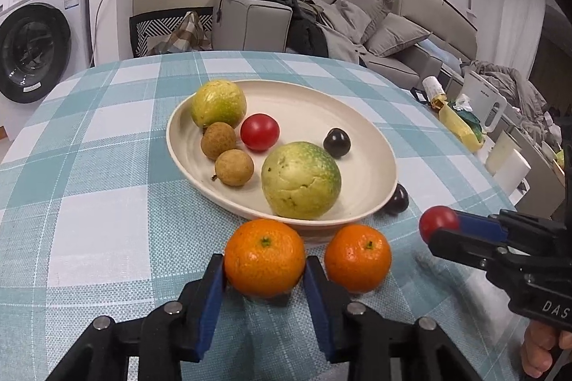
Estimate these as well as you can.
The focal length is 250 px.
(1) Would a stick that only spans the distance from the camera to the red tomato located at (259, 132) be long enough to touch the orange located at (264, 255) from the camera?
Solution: yes
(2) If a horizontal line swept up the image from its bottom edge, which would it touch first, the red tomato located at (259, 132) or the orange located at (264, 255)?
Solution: the orange
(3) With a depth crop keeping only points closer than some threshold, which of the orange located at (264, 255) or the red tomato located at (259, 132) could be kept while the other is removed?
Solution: the orange
